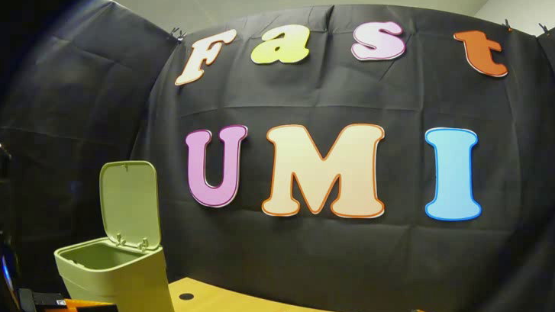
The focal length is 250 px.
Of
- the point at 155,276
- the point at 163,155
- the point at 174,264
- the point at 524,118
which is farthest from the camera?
the point at 163,155

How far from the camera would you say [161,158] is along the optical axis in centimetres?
99.7

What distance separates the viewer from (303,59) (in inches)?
32.98

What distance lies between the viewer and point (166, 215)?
913 millimetres

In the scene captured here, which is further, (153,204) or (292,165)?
(292,165)

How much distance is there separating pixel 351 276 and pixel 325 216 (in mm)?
213

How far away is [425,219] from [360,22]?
86.3cm

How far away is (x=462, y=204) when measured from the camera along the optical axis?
1.618 feet

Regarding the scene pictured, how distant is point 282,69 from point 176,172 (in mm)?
589

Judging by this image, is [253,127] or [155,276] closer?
[155,276]

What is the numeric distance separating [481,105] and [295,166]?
2.035 feet

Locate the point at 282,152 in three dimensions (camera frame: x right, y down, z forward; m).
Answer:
(0.016, -0.013, 0.746)

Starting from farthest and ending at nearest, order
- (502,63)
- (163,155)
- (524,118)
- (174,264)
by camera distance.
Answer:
(163,155)
(174,264)
(502,63)
(524,118)

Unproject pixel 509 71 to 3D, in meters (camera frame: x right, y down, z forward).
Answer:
(0.751, -0.423, 0.525)

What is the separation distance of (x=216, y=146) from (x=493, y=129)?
0.913 meters

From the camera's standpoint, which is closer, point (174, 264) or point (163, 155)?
point (174, 264)

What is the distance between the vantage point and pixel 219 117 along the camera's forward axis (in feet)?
2.946

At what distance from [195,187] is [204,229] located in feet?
0.568

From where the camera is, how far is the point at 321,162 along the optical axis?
68.9 cm

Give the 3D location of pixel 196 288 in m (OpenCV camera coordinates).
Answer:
(-0.332, 0.499, 0.725)

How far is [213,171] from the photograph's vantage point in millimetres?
847

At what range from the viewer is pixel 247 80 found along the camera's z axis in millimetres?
898

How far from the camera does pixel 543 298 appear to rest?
0.883ft
